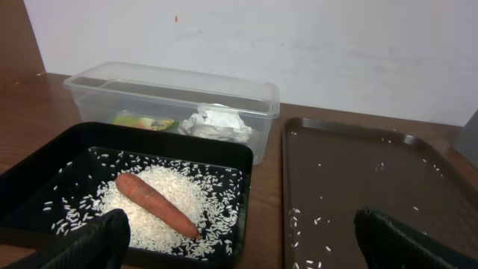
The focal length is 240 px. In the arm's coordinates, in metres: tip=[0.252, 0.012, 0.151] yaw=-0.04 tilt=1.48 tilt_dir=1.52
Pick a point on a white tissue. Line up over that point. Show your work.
White tissue: at (211, 124)
Going straight down, the gripper lands: below the picture
Error right in the picture ≈ -0.031 m
Error up in the picture ≈ 0.243 m
Picture right, in the arm's axes = (cos(yaw), sin(yaw)) = (cos(-0.04), sin(-0.04)) = (0.999, -0.040)
Picture up, in the arm's axes = (-sin(yaw), cos(yaw)) = (0.040, 0.999)
Move = error right * picture right + error up * picture up = -0.031 * (0.999, -0.040) + 0.243 * (0.040, 0.999) = (-0.021, 0.244) m
Target = tip + move = (0.252, 0.012) + (-0.021, 0.244) = (0.231, 0.256) m
Length of the move = sqrt((-0.021)^2 + 0.244^2) = 0.245 m
Lined up before the move (within 0.02 m)? 0.245 >= 0.02, so no
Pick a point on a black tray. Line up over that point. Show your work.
Black tray: at (90, 139)
Going straight down, the gripper lands: below the picture
Error right in the picture ≈ -0.217 m
Error up in the picture ≈ 0.252 m
Picture right, in the arm's axes = (cos(yaw), sin(yaw)) = (cos(-0.04), sin(-0.04)) = (0.999, -0.040)
Picture up, in the arm's axes = (-sin(yaw), cos(yaw)) = (0.040, 0.999)
Move = error right * picture right + error up * picture up = -0.217 * (0.999, -0.040) + 0.252 * (0.040, 0.999) = (-0.207, 0.260) m
Target = tip + move = (0.252, 0.012) + (-0.207, 0.260) = (0.045, 0.272) m
Length of the move = sqrt((-0.207)^2 + 0.260^2) = 0.332 m
Lined up before the move (within 0.02 m)? 0.332 >= 0.02, so no
